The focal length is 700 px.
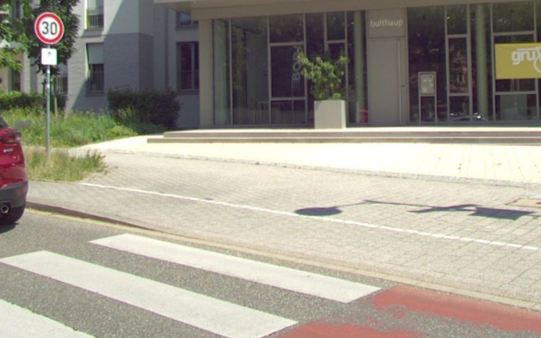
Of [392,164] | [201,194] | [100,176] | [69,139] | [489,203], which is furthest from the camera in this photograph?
[69,139]

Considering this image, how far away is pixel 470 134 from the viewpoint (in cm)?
1708

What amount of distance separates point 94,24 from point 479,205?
25.1 m

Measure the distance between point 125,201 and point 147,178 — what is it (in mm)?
2504

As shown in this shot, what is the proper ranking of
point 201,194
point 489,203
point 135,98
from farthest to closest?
point 135,98 > point 201,194 > point 489,203

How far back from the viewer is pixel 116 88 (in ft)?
100

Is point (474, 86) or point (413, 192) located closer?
point (413, 192)

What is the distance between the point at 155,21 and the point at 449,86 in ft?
45.1

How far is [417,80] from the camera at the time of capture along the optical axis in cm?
2041

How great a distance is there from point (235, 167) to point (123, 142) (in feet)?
25.6

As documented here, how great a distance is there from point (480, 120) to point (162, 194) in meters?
12.6

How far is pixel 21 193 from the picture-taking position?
22.7ft

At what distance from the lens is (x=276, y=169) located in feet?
44.5

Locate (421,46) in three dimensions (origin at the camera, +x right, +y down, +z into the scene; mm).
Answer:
(7006, -5516, 31719)

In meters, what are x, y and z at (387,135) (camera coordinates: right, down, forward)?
(2.99, -0.84, 17.69)

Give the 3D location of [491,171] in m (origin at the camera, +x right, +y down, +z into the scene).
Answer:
(3.94, 0.02, 12.42)

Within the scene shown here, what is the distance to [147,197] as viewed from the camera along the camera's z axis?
390 inches

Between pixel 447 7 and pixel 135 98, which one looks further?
pixel 135 98

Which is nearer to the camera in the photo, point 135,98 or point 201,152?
point 201,152

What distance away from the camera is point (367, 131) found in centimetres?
1879

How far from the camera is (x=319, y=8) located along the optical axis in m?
21.0

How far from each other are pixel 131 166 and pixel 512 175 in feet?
23.8

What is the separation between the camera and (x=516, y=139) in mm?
16494
